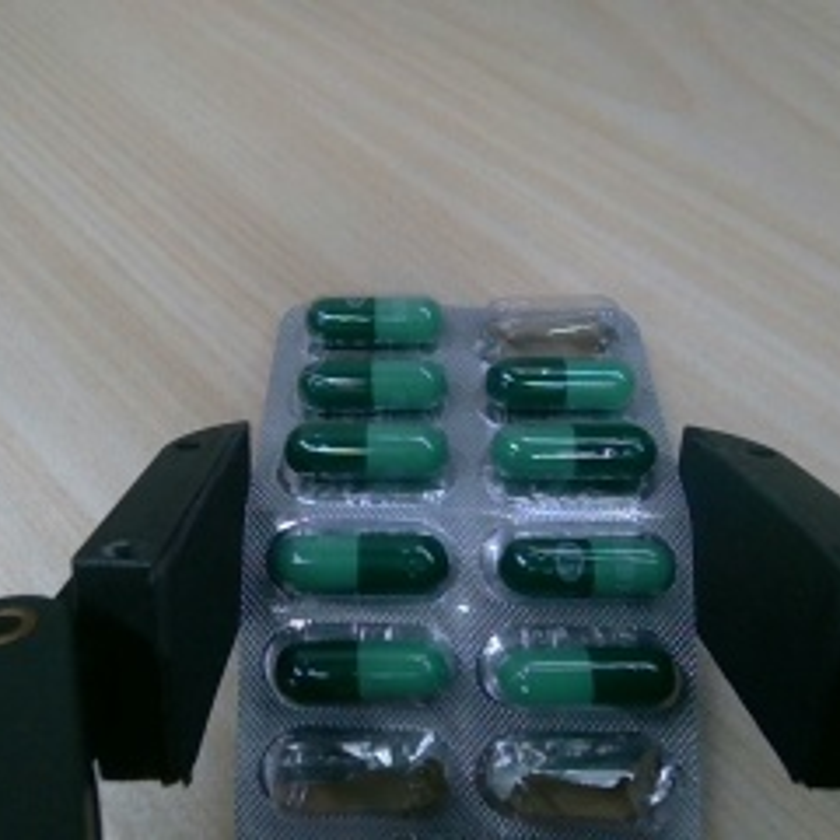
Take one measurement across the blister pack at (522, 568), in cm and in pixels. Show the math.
Real span ≈ 4.9 cm
Edge pixels: (246, 568), (691, 568)
Apparent span = 691 - 246 = 445 px
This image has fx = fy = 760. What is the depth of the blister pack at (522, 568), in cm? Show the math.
Depth = focal length · real span / apparent span = 760 · 4.9 / 445 = 8.4 cm
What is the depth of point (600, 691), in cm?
7.7
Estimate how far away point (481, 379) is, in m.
0.096
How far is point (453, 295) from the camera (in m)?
0.130
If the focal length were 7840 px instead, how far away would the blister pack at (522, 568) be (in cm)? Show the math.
Depth = focal length · real span / apparent span = 7840 · 4.9 / 445 = 86.3 cm
